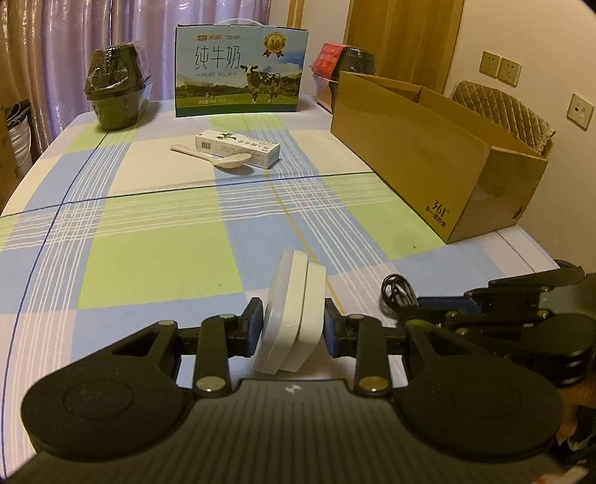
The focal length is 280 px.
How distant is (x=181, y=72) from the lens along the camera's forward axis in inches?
17.52

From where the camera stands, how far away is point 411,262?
0.27 meters

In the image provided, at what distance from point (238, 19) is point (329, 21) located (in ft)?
2.25

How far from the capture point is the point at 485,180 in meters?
0.24

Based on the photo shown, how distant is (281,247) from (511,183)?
0.30 metres

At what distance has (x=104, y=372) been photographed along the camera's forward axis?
2.13 inches

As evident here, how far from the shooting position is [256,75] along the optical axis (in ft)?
1.66

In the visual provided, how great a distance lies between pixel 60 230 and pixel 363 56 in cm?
63.5

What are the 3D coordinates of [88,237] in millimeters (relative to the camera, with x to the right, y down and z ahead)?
(-214, 1, 235)

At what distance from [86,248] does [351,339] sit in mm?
263

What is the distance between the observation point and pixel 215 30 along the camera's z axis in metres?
0.41

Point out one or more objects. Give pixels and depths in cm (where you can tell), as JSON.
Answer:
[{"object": "small white carton", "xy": [238, 147], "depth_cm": 36.6}, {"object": "milk gift box", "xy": [240, 86], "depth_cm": 51.1}, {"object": "open cardboard box", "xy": [428, 156], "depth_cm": 29.6}, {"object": "cable", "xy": [397, 294]}, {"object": "white spoon", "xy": [220, 162], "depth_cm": 35.3}, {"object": "white plug adapter", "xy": [292, 311], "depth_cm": 12.5}]

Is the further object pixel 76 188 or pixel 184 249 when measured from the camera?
pixel 76 188

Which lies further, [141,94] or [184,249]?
[141,94]

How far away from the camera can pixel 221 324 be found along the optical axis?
0.312 ft

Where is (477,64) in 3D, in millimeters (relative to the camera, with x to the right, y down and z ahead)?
(678, -632, 700)

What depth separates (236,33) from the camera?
429 mm

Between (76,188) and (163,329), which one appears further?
(76,188)
